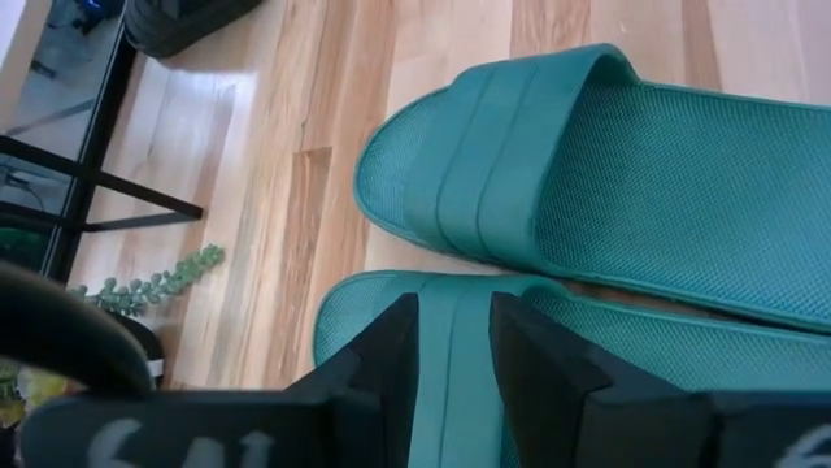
When the teal slide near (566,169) is pulled away from the trailing green sprig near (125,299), which side of the teal slide goes first, left or right?
right

After turning the image 90 degrees clockwise, is the trailing green sprig above or below the teal slide?
above

If this image were a map with north pointing down, which of the teal slide or the trailing green sprig would lie further north?
the trailing green sprig

Would it be a mistake to say the trailing green sprig is farther from the camera than the teal slide?
no

Scanning the photo bottom row first and moving up, which gets encountered earlier, the trailing green sprig or the teal slide?
the trailing green sprig

